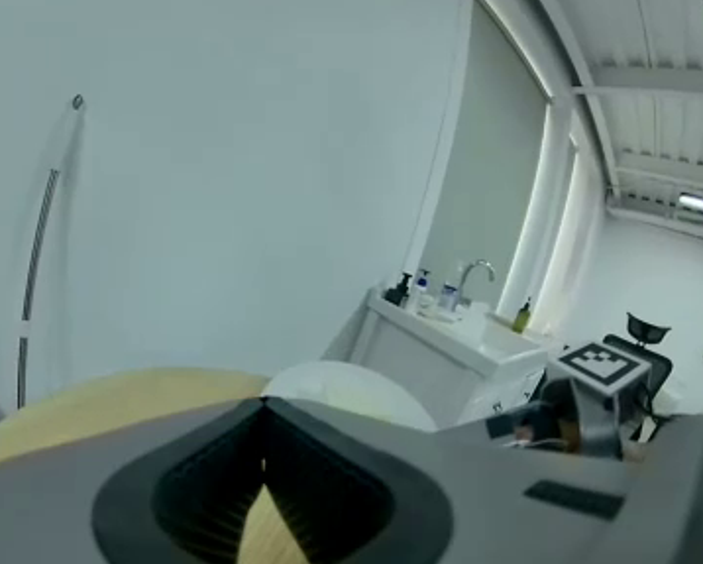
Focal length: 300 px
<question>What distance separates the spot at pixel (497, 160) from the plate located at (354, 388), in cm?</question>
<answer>About 193.1cm.</answer>
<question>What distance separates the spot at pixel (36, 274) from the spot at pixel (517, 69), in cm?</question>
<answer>About 265.7cm.</answer>
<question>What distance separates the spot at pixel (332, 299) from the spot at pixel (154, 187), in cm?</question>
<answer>About 66.6cm.</answer>
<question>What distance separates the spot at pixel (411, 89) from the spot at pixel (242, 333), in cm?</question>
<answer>About 101.1cm.</answer>
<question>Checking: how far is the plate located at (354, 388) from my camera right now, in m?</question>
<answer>About 0.264m.</answer>
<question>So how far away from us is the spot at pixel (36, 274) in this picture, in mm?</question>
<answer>About 393mm.</answer>
